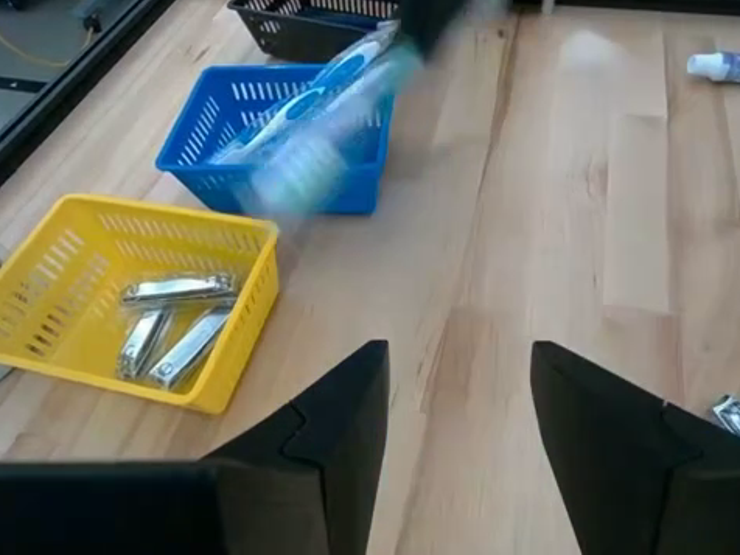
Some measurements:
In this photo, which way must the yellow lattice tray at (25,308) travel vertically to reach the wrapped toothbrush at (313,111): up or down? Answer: Up
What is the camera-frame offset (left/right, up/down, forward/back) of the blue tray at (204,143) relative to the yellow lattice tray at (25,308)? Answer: 7.4cm right, then 12.0cm up, then 8.1cm forward
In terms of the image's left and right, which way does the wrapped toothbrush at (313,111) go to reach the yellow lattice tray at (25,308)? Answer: Left
